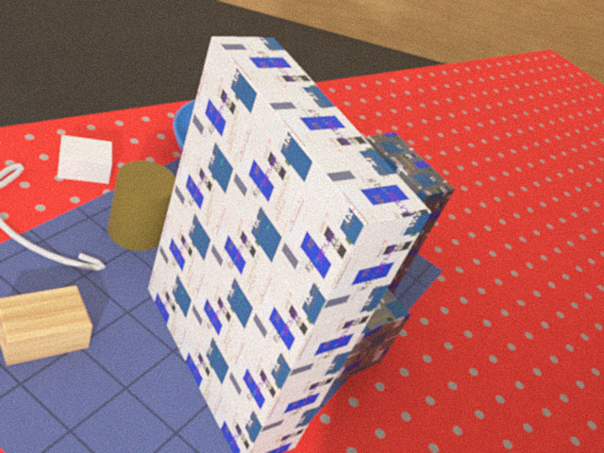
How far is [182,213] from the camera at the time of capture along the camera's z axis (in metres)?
0.578

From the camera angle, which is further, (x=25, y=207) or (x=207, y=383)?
(x=25, y=207)

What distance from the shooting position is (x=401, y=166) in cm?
64.0

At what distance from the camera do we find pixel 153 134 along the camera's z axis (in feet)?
2.810

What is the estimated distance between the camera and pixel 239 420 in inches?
21.53

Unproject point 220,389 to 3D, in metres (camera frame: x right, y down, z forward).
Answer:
(-0.068, 0.136, 0.567)

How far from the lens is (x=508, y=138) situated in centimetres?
116.8

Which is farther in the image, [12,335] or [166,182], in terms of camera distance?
[166,182]

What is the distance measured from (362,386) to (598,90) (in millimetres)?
1109

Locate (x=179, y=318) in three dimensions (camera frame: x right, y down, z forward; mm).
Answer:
(-110, 83, 614)

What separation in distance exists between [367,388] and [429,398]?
6.7cm

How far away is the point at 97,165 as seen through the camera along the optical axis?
29.23 inches

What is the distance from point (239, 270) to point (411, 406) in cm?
25.8

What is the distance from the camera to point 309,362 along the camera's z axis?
47.8 centimetres

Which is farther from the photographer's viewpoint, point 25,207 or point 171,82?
point 171,82

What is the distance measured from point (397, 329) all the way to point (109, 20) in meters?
2.451

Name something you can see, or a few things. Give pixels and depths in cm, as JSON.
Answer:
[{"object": "cylinder", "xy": [140, 205], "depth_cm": 66.0}, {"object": "box", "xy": [275, 243], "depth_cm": 46.5}, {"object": "block", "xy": [85, 159], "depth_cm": 73.6}]

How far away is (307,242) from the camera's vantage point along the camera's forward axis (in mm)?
434
